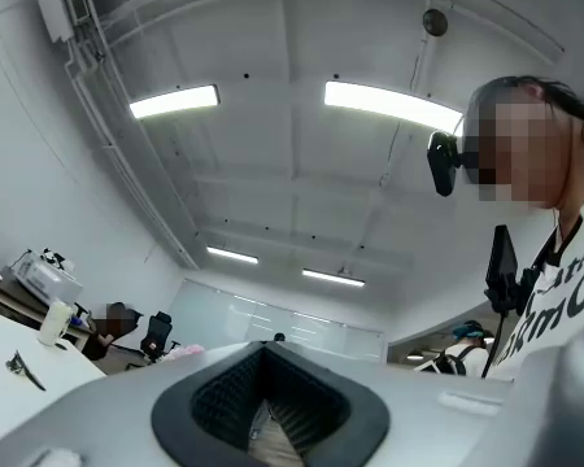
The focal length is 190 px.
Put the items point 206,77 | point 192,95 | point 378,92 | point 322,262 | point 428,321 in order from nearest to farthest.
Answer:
point 378,92 < point 192,95 < point 206,77 < point 428,321 < point 322,262

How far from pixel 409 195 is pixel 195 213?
15.363 feet

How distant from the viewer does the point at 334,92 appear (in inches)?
54.16

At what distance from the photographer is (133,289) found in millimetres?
3216

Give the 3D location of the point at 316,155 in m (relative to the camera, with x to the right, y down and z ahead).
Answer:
(0.373, -1.177, 2.871)

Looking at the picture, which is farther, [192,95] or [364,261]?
[364,261]

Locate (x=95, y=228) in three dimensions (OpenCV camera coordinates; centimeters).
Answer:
(-328.6, -13.9, 235.8)

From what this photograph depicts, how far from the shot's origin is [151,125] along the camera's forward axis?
2.735 meters

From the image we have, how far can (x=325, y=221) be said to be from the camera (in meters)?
3.920

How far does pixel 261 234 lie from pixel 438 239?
3710 millimetres

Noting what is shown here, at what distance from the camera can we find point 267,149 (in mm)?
2935

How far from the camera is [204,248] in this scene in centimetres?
524.8

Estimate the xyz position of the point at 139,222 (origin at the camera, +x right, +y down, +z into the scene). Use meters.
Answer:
(-3.144, -0.278, 3.361)

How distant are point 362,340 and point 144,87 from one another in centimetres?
644.8

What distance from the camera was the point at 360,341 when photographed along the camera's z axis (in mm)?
4110

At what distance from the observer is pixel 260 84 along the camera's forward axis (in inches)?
84.72

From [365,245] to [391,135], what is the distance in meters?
2.405

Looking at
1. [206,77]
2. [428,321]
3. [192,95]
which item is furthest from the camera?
[428,321]

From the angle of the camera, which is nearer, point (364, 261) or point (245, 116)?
point (245, 116)

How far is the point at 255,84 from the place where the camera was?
2.159m

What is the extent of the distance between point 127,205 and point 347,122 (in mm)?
4028

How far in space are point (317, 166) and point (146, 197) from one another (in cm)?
295.1

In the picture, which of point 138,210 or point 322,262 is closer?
point 138,210
